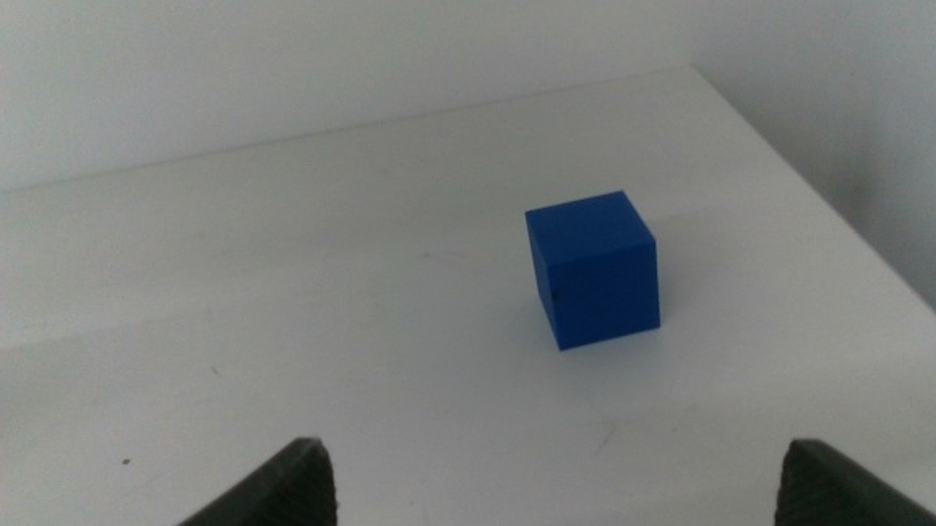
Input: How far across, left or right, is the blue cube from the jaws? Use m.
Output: 0.03 meters to the right, approximately.
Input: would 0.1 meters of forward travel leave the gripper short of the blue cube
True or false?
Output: true
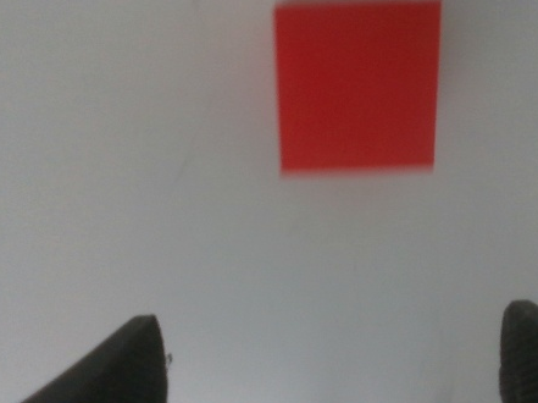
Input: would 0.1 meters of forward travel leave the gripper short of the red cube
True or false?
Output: false
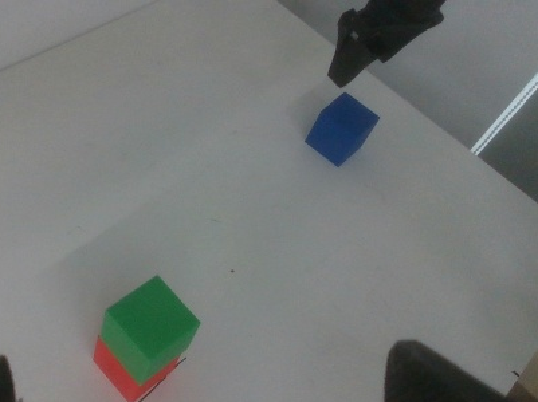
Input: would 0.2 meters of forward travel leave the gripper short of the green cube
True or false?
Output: true
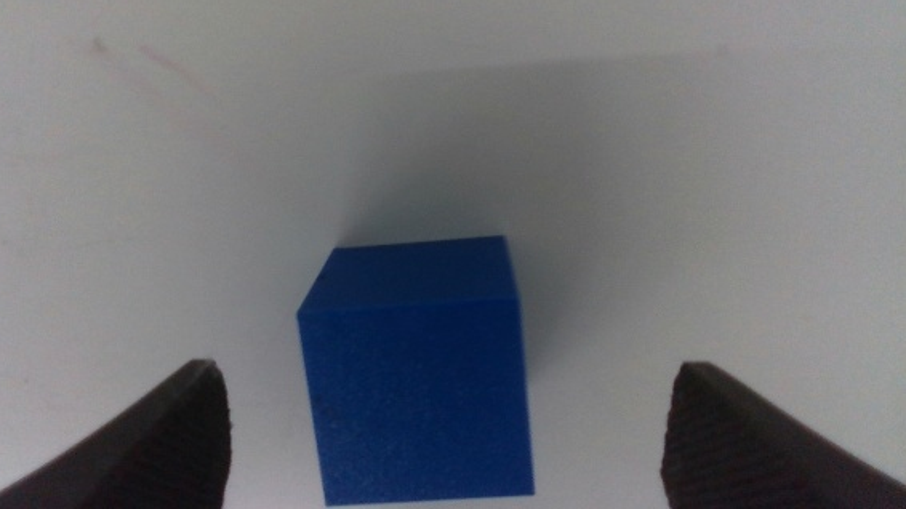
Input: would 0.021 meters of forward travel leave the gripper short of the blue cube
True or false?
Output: true
